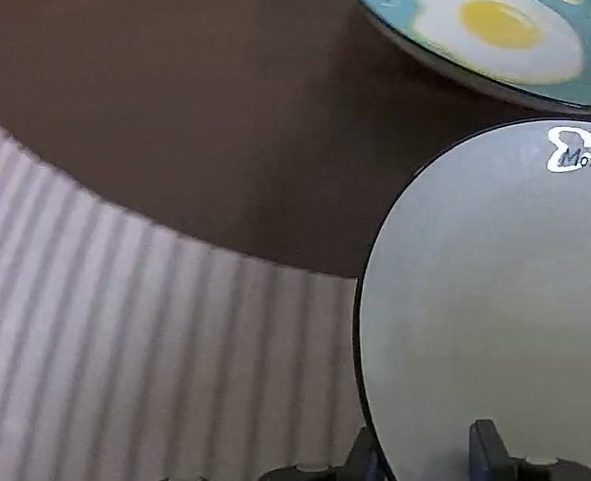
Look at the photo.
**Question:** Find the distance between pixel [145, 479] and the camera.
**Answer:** about 6.6 in

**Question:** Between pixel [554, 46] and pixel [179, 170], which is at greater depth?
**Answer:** pixel [554, 46]

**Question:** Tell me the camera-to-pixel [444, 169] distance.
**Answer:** about 7.3 in

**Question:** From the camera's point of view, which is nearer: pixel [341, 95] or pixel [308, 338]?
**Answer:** pixel [308, 338]

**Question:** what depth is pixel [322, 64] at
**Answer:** about 11.2 in

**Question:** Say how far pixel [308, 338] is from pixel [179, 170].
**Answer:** about 3.5 in

